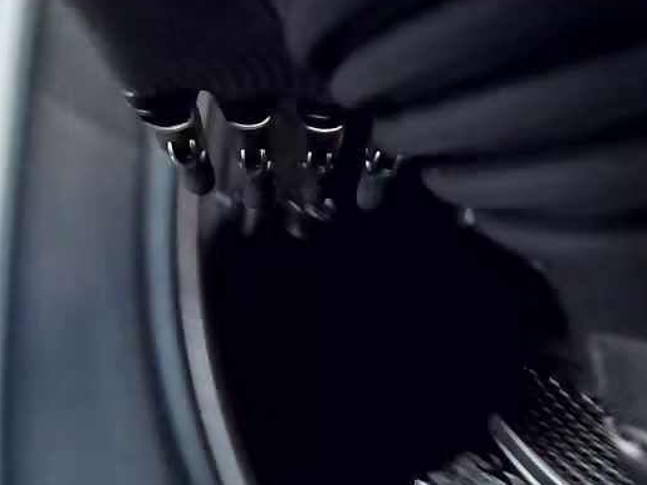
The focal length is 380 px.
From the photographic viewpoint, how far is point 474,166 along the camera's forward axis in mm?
74

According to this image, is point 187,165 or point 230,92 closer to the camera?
point 230,92

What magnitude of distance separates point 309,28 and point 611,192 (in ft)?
0.187

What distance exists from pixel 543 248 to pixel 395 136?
1.50 inches

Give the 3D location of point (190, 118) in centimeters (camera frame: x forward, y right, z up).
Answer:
(12.3, -4.3, 4.0)

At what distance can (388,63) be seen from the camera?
0.207 ft

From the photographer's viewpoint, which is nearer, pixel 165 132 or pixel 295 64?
pixel 295 64

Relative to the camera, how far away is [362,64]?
6.7cm

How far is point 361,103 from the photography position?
7.6 centimetres

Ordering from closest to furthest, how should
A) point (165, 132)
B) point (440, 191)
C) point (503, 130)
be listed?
point (503, 130), point (440, 191), point (165, 132)

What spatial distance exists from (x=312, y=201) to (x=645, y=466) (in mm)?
128

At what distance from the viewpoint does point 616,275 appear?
0.072 m

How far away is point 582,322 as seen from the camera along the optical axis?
0.280 feet

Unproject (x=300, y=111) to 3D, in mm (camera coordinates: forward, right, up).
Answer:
(124, -7, 43)

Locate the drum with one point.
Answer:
[543, 442]

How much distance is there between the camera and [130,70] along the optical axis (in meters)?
0.092

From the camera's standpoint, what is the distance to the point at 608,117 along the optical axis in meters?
0.053

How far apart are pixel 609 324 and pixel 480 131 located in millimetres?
53
